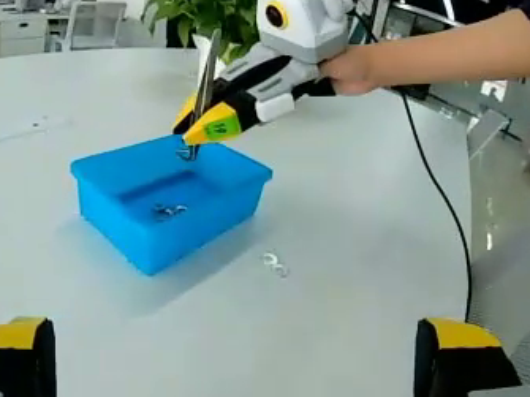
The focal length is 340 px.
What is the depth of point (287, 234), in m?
0.339
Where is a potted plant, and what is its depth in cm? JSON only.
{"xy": [220, 2], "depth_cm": 62.3}
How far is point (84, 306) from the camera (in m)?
0.209
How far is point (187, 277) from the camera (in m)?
0.260
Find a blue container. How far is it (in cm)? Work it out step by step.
Position in the image: (128, 187)
Edges: (91, 223), (271, 176)
Size in the image = √((271 - 91)² + (223 - 176)²) = 186 px
Physical size ≈ 17.7 cm
Depth = focal length · physical size / size in the image = 340 · 17.7 / 186 = 32.4 cm
